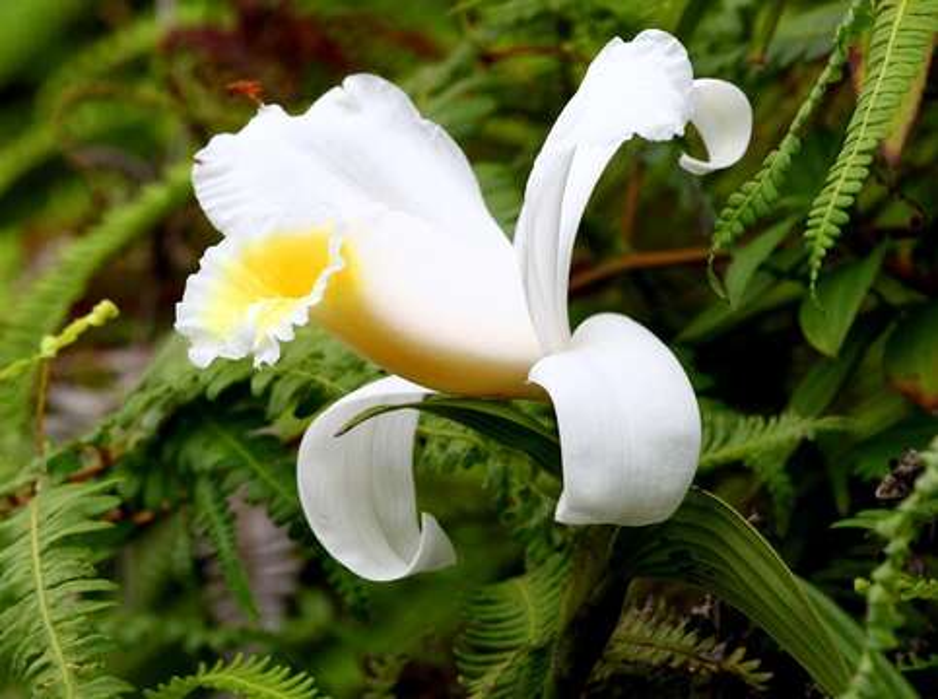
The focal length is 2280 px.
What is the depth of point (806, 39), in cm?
72.9
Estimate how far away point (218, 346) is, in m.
0.533
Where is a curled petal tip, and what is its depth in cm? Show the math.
Pixel: (622, 424)
Endpoints: (606, 315), (636, 525)
Size in pixels = √((636 − 606)² + (525 − 315)²) = 212 px
Physical size ≈ 4.7 cm
Depth = focal length × physical size / size in pixels = 2280 × 4.7 / 212 = 50.5 cm
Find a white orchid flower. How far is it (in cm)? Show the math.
Pixel: (449, 292)
Endpoints: (193, 276), (674, 358)
Size in pixels = √((674 − 193)² + (358 − 276)²) = 488 px
Physical size ≈ 11.6 cm
Depth = focal length × physical size / size in pixels = 2280 × 11.6 / 488 = 54.2 cm
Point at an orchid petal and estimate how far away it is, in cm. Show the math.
Pixel: (385, 232)
Endpoints: (241, 131), (529, 367)
Size in pixels = √((529 − 241)² + (367 − 131)²) = 372 px
Physical size ≈ 9.0 cm
Depth = focal length × physical size / size in pixels = 2280 × 9.0 / 372 = 55.2 cm
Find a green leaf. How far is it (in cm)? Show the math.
Pixel: (484, 424)
Endpoints: (364, 410), (558, 439)
Size in pixels = √((558 − 364)² + (439 − 410)²) = 196 px
Physical size ≈ 4.7 cm
Depth = focal length × physical size / size in pixels = 2280 × 4.7 / 196 = 54.7 cm
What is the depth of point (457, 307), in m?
0.543
